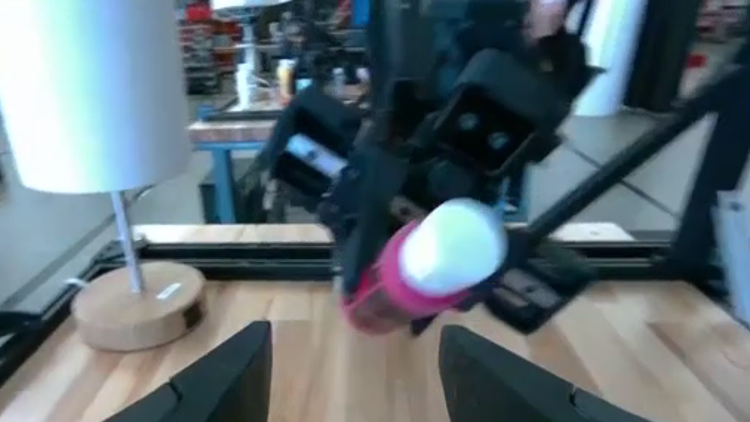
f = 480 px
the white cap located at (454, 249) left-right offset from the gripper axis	33 mm to the right
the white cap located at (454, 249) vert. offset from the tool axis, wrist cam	10 mm up
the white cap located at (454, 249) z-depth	150 mm
